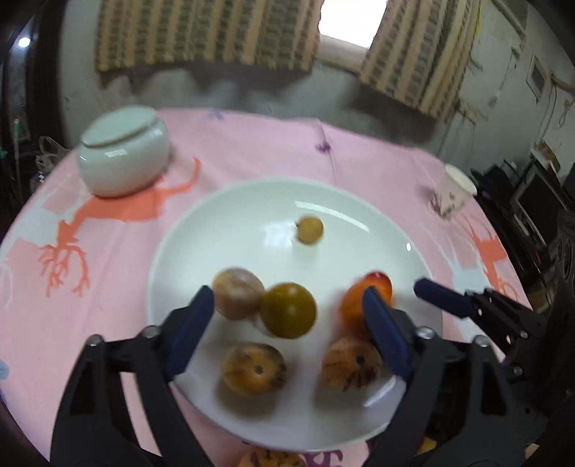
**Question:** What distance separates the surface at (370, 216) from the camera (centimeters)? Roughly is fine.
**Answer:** 24cm.

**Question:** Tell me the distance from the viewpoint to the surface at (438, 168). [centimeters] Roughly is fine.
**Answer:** 46cm.

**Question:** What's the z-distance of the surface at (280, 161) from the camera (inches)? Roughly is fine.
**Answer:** 12in.

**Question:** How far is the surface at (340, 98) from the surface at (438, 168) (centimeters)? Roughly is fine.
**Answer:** 52cm.

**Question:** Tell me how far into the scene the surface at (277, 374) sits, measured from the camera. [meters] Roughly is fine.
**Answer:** 0.11m.

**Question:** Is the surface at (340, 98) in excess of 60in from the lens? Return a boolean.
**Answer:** False

